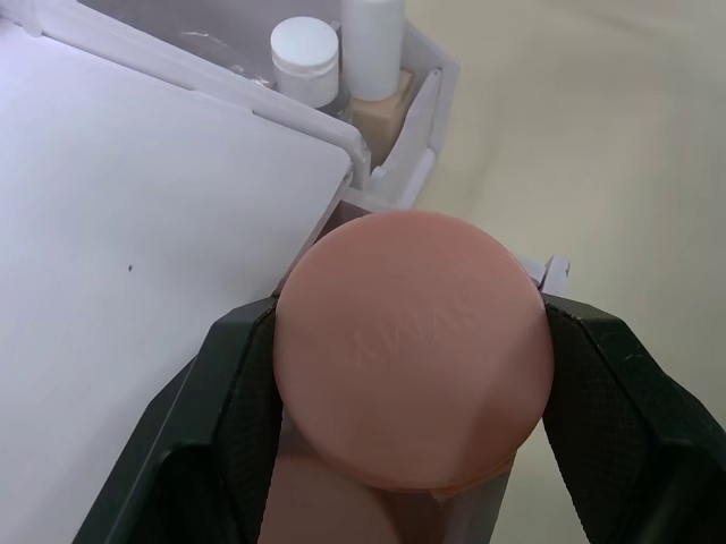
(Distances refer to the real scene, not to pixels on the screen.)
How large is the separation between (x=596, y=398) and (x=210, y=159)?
0.363 feet

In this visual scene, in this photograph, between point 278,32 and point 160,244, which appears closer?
point 160,244

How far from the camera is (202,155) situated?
127mm

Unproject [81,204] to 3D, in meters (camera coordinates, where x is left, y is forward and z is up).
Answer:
(0.075, 0.117, 0.018)

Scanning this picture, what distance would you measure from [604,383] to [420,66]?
0.20m

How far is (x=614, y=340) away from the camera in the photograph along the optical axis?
0.225ft

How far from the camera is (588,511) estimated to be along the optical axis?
0.07 meters

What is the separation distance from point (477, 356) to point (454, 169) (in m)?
0.22

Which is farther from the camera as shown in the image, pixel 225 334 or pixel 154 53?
pixel 154 53

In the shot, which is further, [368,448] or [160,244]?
[160,244]

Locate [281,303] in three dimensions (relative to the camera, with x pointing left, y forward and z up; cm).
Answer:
(1.5, 8.4, -0.6)

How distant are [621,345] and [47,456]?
108 mm

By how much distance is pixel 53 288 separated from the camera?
0.11 metres

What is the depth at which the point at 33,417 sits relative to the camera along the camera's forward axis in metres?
0.09

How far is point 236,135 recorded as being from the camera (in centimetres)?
13.0

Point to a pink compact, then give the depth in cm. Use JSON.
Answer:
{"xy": [415, 345], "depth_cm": 8.0}

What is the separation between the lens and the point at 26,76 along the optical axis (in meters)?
0.14

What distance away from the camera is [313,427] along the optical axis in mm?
76
